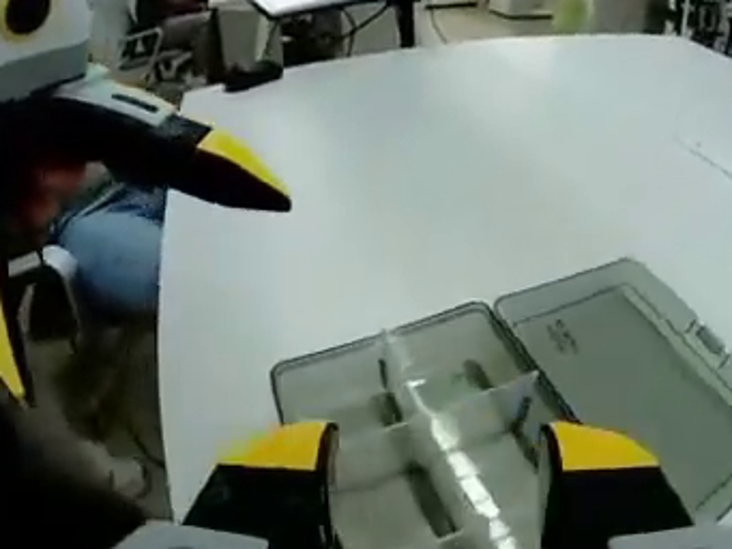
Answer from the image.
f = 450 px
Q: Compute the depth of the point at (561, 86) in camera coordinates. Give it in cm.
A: Roughly 58.2 centimeters
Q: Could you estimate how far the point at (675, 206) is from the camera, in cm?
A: Roughly 34.9 centimeters
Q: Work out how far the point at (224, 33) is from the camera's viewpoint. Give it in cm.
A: Roughly 227.8 centimeters
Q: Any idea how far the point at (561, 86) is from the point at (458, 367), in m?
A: Roughly 0.520 meters
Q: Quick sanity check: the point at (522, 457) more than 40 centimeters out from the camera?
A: No
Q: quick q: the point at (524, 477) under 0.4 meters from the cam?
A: Yes
